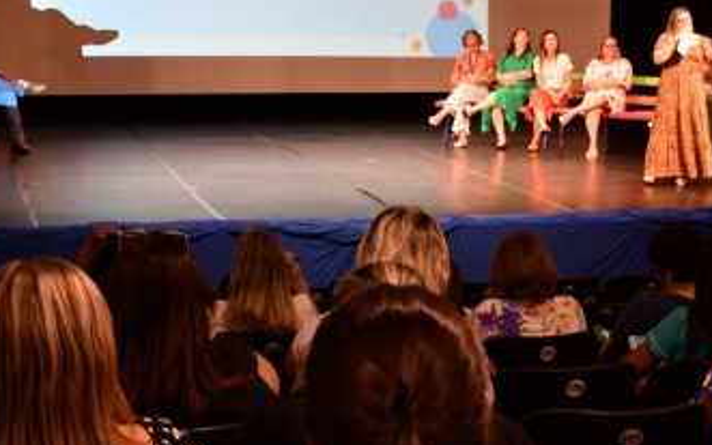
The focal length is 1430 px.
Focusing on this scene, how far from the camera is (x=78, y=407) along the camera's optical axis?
2200mm

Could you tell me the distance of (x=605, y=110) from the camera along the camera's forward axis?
10.9 m

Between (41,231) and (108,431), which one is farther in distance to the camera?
(41,231)

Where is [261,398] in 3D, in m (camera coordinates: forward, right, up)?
(3.07, -0.20, -0.37)

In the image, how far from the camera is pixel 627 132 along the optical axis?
41.9 ft

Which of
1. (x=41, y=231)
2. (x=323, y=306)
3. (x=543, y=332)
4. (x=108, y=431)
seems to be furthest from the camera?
(x=41, y=231)

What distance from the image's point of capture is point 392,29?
40.9ft

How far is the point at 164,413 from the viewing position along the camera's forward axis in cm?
297

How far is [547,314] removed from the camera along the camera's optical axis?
4.44 metres

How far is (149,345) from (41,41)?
9.53 meters

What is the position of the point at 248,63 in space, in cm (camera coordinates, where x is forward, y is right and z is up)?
(1244, -93, 138)

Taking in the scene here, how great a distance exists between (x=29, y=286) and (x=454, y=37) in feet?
34.9

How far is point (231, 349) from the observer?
3.26 meters

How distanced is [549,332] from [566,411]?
4.95 ft

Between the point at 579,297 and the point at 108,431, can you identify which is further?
the point at 579,297

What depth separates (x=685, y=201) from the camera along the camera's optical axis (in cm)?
857

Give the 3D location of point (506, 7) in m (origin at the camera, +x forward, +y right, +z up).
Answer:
(12.85, 1.36, 1.94)

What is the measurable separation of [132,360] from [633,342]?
1811 millimetres

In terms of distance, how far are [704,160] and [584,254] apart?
197cm

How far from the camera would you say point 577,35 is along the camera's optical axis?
13.1 m

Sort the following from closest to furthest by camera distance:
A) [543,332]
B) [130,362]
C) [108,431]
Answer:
[108,431] → [130,362] → [543,332]

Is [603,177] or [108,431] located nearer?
[108,431]

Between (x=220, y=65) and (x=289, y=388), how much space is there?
29.2ft
